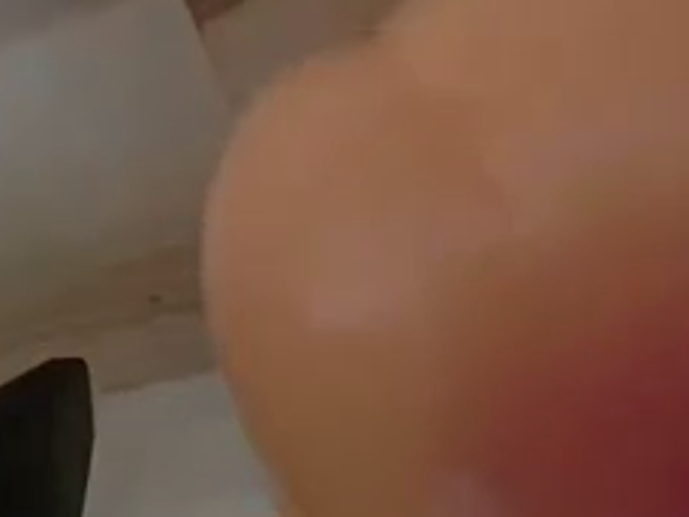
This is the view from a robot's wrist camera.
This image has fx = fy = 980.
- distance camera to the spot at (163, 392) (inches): 4.9
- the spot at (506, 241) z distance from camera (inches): 2.5
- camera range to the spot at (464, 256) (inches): 2.5
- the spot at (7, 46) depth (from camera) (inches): 3.8
